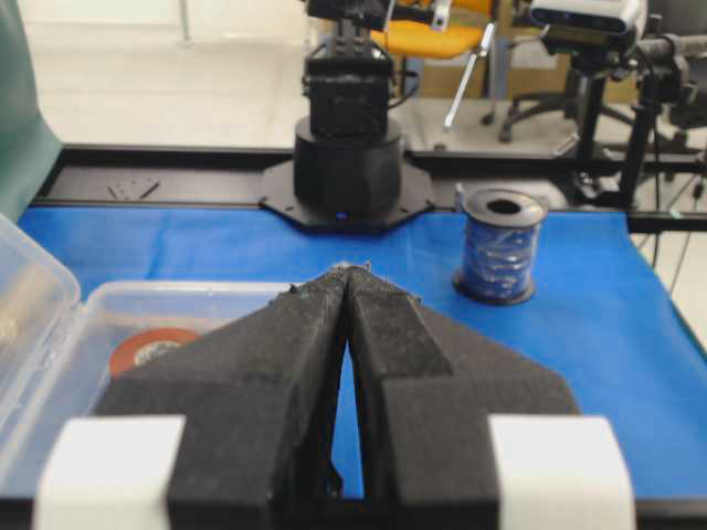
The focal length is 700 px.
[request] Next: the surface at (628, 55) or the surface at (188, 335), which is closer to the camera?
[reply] surface at (188, 335)
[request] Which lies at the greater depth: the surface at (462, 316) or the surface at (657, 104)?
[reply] surface at (657, 104)
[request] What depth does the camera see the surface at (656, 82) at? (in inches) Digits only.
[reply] 29.3
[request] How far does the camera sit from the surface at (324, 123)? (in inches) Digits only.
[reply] 28.4
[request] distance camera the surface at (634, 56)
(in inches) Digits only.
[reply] 27.3
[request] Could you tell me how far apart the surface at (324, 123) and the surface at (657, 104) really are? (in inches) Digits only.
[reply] 14.5
